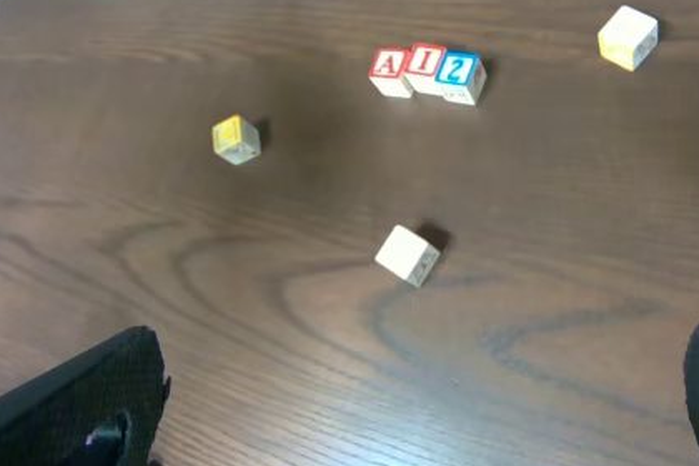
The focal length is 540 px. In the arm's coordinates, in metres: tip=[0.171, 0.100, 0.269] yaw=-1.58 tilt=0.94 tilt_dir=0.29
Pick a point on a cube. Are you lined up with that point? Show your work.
Cube: pixel (629, 30)
Spot straight below the gripper: (588, 412)
Offset right in the picture ≈ 0.063 m
Offset up in the picture ≈ 0.253 m
Picture right, in the arm's axes = (cos(yaw), sin(yaw)) = (cos(-1.58), sin(-1.58)) = (-0.009, -1.000)
Picture up, in the arm's axes = (-sin(yaw), cos(yaw)) = (1.000, -0.009)
Move = offset right × picture right + offset up × picture up = 0.063 × (-0.009, -1.000) + 0.253 × (1.000, -0.009) = (0.252, -0.065) m
New position = tip + move = (0.171, 0.100) + (0.252, -0.065) = (0.423, 0.035) m
Length of the move = √(0.252² + (-0.065)²) = 0.260 m
Lined up (within 0.02 m)? 0.260 ≥ 0.02, so no
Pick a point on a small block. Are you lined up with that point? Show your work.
Small block: pixel (238, 143)
Spot straight below the gripper: (588, 412)
Offset right in the picture ≈ -0.274 m
Offset up in the picture ≈ 0.221 m
Picture right, in the arm's axes = (cos(yaw), sin(yaw)) = (cos(-1.58), sin(-1.58)) = (-0.009, -1.000)
Picture up, in the arm's axes = (-sin(yaw), cos(yaw)) = (1.000, -0.009)
Move = offset right × picture right + offset up × picture up = -0.274 × (-0.009, -1.000) + 0.221 × (1.000, -0.009) = (0.223, 0.272) m
New position = tip + move = (0.171, 0.100) + (0.223, 0.272) = (0.394, 0.372) m
Length of the move = √(0.223² + 0.272²) = 0.352 m
Lined up (within 0.02 m)? 0.352 ≥ 0.02, so no
